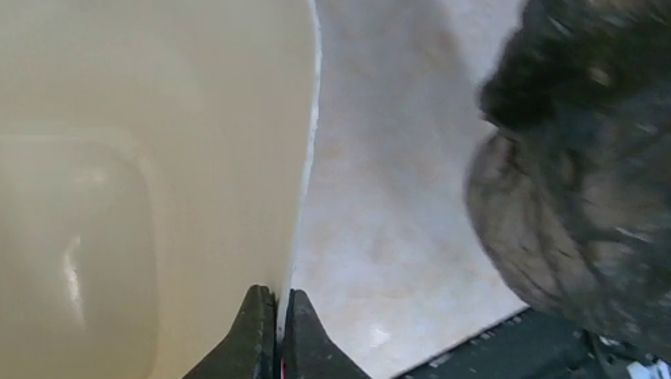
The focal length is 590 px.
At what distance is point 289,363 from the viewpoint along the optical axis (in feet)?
0.31

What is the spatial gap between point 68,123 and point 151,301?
0.10 m

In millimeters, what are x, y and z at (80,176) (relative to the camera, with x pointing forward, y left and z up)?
(274, 124, 7)

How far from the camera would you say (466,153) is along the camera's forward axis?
438mm

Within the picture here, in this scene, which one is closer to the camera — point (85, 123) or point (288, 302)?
point (288, 302)

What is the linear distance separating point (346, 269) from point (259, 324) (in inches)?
11.53

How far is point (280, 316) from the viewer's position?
4.79 inches

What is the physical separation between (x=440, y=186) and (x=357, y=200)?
66 mm

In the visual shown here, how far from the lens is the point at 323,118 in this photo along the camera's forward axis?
1.308ft

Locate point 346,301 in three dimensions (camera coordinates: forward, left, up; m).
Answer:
(0.404, -0.007, -0.078)

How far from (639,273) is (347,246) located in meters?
0.22

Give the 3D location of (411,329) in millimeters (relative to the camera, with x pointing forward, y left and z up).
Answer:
(422, -54, -102)

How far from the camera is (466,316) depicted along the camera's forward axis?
1.439 ft

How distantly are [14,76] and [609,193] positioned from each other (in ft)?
0.75

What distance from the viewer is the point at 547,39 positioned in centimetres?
23.6

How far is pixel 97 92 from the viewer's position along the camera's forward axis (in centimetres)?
23.7

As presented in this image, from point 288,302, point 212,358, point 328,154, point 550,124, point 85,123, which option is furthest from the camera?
point 328,154

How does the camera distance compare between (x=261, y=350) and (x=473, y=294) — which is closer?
(x=261, y=350)

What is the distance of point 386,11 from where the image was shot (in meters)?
0.41

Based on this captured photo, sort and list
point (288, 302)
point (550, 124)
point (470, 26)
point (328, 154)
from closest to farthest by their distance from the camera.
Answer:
point (288, 302) < point (550, 124) < point (328, 154) < point (470, 26)

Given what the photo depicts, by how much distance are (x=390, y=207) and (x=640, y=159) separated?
0.23m

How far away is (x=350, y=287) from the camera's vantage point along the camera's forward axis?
40.5 centimetres
